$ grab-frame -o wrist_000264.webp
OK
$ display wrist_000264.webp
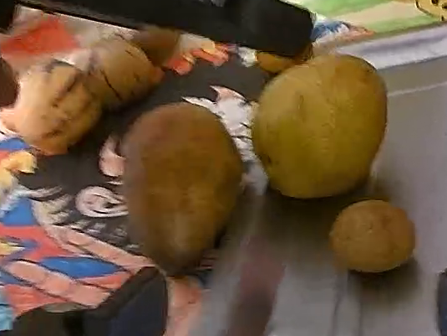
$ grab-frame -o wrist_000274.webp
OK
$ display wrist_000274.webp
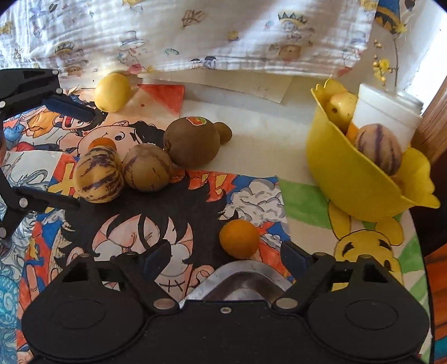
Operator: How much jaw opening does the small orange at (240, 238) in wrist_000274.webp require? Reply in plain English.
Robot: Around 0.036m across.
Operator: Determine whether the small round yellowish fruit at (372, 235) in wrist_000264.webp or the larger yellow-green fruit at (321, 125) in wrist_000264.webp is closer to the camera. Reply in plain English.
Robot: The small round yellowish fruit is nearer.
